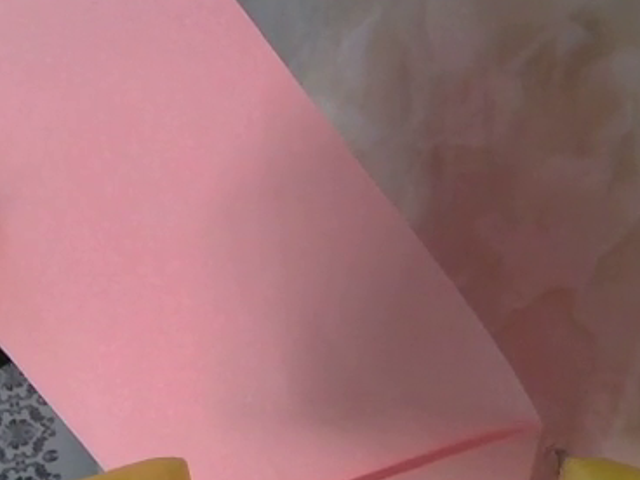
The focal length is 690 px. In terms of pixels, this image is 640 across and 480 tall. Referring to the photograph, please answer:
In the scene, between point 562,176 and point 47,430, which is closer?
point 562,176

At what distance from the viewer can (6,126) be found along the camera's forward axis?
4.52 inches

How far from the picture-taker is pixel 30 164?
117mm

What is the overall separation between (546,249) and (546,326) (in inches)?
0.52

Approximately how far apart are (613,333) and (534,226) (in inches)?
0.89

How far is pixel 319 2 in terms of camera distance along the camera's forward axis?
0.18 meters

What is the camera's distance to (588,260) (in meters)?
0.10

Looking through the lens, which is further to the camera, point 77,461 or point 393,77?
point 77,461

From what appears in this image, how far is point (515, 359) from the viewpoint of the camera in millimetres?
123

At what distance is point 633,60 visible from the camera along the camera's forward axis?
0.09m

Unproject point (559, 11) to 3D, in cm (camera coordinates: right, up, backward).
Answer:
(3.8, 3.7, -10.6)

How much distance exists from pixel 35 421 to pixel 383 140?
0.65 metres

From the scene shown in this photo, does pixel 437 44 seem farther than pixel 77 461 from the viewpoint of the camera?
No

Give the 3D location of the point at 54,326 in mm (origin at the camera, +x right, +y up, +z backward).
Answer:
(-48, -16, -129)

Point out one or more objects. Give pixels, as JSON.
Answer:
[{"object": "paper", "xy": [199, 225]}]

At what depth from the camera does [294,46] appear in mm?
197

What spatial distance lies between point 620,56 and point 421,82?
0.05 m

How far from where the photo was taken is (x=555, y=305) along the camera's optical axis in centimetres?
11.3
